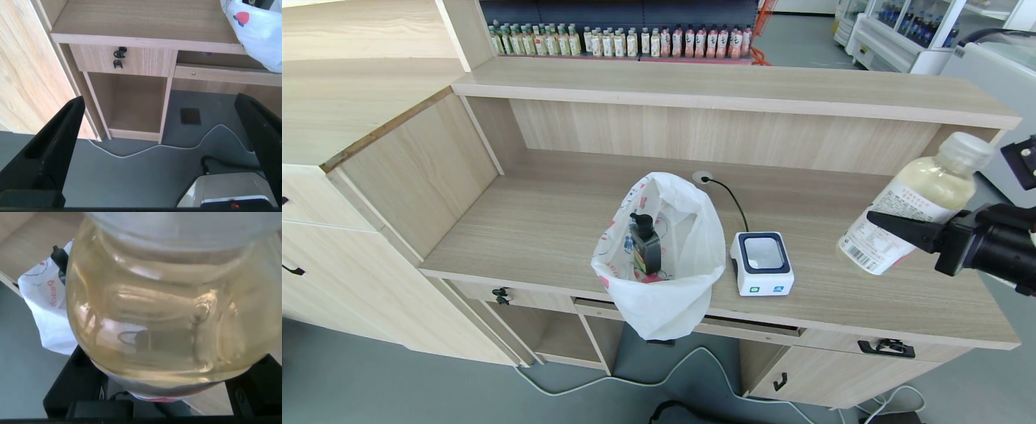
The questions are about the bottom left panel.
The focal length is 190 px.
### depth from camera for the spot at pixel <33, 369>
A rough figure will do. Reply in plain English.
The distance from the camera to the spot at pixel <33, 369> is 50 inches.

### Let me know how far beyond the spot at pixel <19, 226> the spot at pixel <25, 384> sits along the viewing direction. A rough figure will do. Reply in plain English.
The distance from the camera to the spot at pixel <25, 384> exceeds that to the spot at pixel <19, 226> by 18 inches.

### For this image, is the camera closer to the spot at pixel <55, 306> or not, when compared with the spot at pixel <9, 225>? Return a boolean.
true

### Camera distance of the spot at pixel <67, 333>? A rough figure will do. Reply in plain English.
The distance between the lens and the spot at pixel <67, 333> is 16 inches.

### How much distance lies between the spot at pixel <55, 306> and the spot at pixel <9, 225>, point to point? A rough figure will do. Reply in plain English.
Going straight from the spot at pixel <55, 306> to the spot at pixel <9, 225> covers 20 inches.

### Tell me the distance between the camera and the spot at pixel <30, 353>. A rough figure will do. Reply in plain English.
The camera sees the spot at pixel <30, 353> at a depth of 52 inches.

